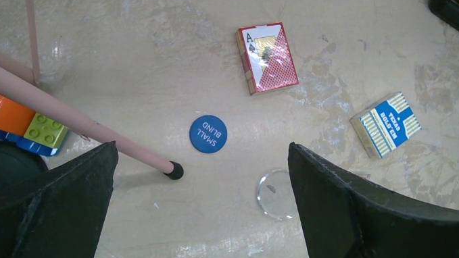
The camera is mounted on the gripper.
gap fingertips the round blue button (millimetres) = 225
